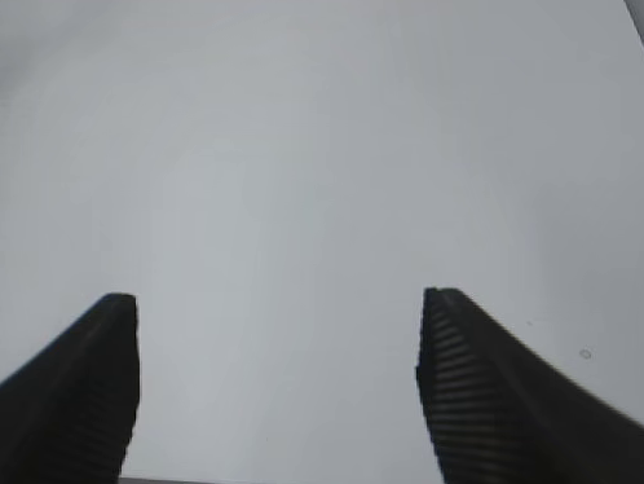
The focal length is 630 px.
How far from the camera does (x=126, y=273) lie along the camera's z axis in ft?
1.28

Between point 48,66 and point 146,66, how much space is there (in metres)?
0.07

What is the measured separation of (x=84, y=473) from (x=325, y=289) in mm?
310

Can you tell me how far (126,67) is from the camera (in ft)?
1.60

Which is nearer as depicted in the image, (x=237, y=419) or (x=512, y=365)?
(x=512, y=365)

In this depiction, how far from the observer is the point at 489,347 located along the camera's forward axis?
96 mm

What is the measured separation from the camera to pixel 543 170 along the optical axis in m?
0.46

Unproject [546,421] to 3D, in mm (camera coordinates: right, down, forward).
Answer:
(27, 21, 79)

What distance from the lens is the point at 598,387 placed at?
37.5 centimetres

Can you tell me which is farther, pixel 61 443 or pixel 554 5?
pixel 554 5

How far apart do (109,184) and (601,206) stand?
0.34 meters

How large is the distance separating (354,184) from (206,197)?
4.13 inches

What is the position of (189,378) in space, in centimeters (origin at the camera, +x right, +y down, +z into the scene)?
(-7.5, 7.6, 35.9)

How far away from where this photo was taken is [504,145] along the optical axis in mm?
473

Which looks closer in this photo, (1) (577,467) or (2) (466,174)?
(1) (577,467)

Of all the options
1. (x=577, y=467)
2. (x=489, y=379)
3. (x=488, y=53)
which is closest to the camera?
(x=577, y=467)

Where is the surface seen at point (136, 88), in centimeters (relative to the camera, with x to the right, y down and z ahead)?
(-14.2, -11.8, 47.6)

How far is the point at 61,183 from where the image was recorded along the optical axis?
1.380ft

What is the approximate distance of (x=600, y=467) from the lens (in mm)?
69

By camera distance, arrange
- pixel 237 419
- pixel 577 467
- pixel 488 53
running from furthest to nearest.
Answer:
pixel 488 53
pixel 237 419
pixel 577 467

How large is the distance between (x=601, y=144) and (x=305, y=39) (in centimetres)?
24.5

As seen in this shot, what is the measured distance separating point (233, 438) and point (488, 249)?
0.667ft

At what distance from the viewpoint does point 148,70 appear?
1.602 feet
